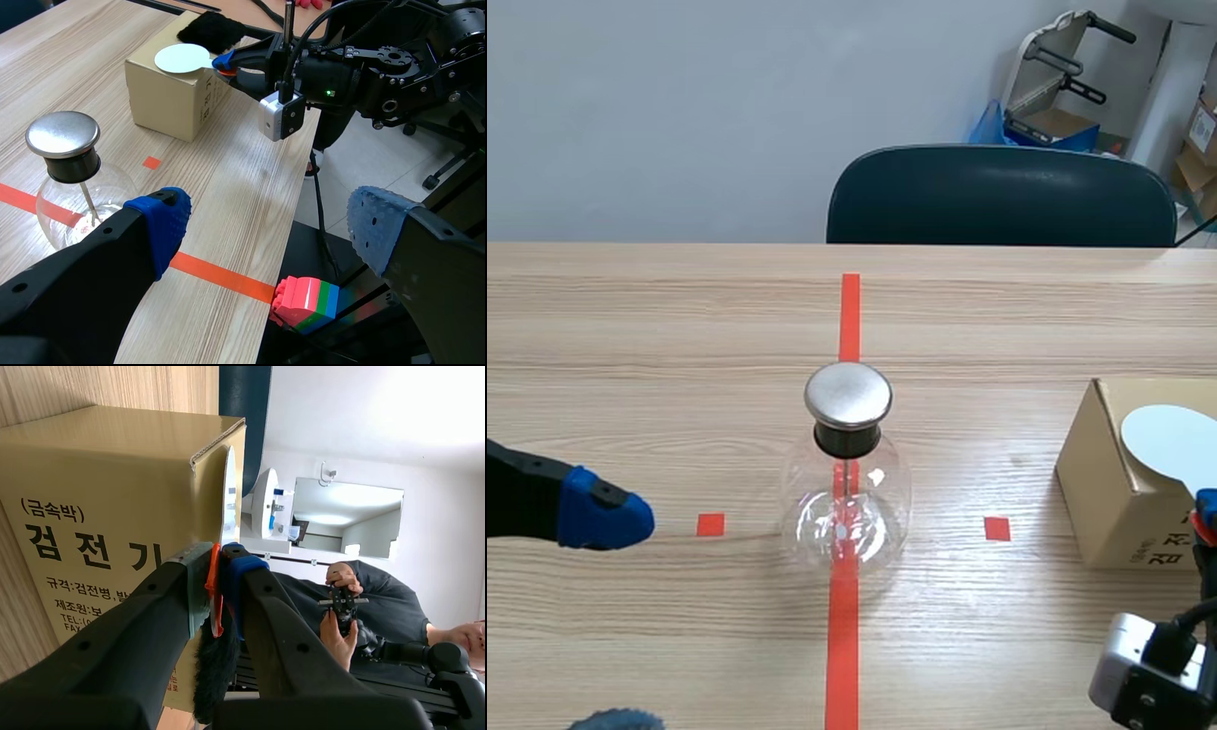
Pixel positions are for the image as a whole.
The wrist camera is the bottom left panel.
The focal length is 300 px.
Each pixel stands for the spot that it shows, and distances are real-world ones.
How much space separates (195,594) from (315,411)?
2.08 metres

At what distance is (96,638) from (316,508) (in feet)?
9.04

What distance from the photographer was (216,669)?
0.575ft

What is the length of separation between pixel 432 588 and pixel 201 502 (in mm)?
2741

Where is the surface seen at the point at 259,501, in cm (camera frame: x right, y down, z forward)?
(10.2, -34.0, 225.9)

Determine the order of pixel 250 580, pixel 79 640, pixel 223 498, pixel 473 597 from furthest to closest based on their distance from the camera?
1. pixel 473 597
2. pixel 223 498
3. pixel 250 580
4. pixel 79 640

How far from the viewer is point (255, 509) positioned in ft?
7.49

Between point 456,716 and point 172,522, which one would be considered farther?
point 456,716

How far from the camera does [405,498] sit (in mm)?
2442

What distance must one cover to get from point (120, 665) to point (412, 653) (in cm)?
106.5

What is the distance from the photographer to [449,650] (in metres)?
0.86

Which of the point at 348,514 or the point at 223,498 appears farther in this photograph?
the point at 348,514

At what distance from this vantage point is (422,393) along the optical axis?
1565 mm

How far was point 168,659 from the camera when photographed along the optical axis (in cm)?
8.6

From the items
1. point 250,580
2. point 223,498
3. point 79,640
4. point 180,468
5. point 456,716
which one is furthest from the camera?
point 456,716

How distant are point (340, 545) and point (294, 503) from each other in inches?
23.30

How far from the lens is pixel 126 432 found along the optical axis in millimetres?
141

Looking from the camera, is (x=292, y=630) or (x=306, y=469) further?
(x=306, y=469)

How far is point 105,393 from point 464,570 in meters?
2.84

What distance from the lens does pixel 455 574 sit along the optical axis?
235.4cm

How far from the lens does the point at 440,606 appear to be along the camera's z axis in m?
2.36

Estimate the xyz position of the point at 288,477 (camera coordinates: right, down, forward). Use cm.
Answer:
(36.7, -60.1, 258.3)

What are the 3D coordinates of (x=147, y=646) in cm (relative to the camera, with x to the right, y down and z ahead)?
(-2.4, 2.4, 7.2)
